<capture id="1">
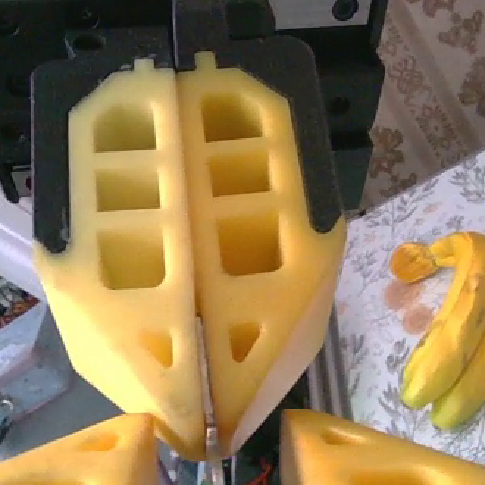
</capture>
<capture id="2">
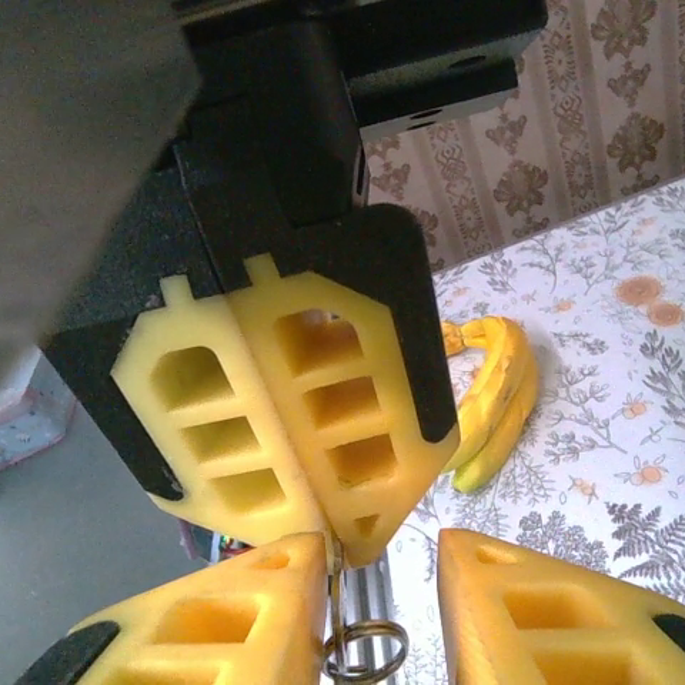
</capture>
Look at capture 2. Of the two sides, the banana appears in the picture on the right.
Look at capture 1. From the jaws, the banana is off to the right as seen in the photo.
